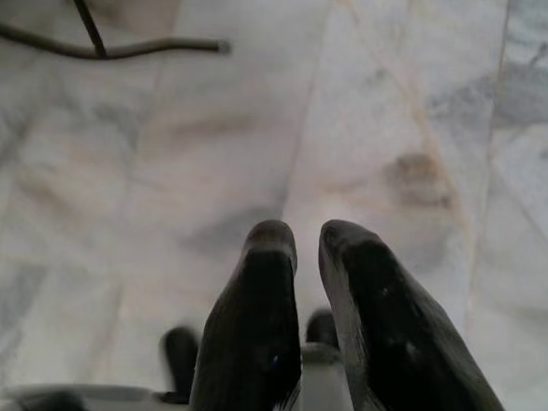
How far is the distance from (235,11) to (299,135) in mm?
343

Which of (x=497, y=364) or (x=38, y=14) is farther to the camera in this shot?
(x=38, y=14)

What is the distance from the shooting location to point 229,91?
780mm

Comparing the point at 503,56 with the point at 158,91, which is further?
the point at 158,91

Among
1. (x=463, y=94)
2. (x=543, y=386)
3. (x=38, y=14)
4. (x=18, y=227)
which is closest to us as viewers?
(x=543, y=386)

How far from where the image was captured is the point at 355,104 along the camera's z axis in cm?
70.9

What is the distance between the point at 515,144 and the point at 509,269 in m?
0.21

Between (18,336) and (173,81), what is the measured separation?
609mm

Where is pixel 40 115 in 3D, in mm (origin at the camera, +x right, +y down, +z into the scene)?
(-538, -208, 854)

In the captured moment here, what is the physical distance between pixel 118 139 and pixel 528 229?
2.591 ft

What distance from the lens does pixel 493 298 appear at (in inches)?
23.90

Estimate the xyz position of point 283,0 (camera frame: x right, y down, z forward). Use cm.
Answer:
(2.1, -43.9, 80.3)

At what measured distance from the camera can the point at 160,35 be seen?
0.84 meters

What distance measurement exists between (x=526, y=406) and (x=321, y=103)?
1.960ft

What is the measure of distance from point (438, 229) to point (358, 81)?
0.31 metres

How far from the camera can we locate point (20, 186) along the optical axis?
0.82m

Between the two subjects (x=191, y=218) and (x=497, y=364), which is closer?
(x=497, y=364)

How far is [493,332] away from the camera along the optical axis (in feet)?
1.96

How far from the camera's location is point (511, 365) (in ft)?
1.91

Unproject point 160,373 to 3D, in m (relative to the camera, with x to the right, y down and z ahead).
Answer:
(-0.202, 0.298, 0.661)

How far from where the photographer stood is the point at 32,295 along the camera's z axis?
29.42 inches

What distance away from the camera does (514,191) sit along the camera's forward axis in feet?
2.08

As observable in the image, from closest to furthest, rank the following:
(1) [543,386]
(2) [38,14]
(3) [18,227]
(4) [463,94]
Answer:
1. (1) [543,386]
2. (4) [463,94]
3. (3) [18,227]
4. (2) [38,14]
